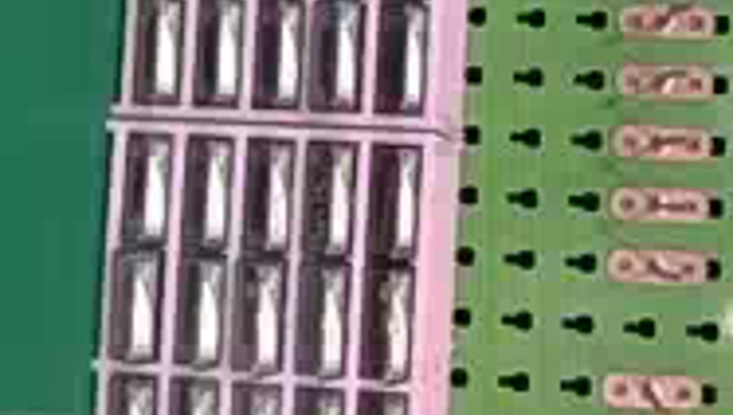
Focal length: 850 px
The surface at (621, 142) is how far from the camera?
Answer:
26.0 inches
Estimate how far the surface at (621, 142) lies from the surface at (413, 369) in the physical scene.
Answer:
10.0 inches
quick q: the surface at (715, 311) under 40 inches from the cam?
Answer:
yep
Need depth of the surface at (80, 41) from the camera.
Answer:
21.8 inches
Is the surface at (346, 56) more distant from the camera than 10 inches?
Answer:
yep
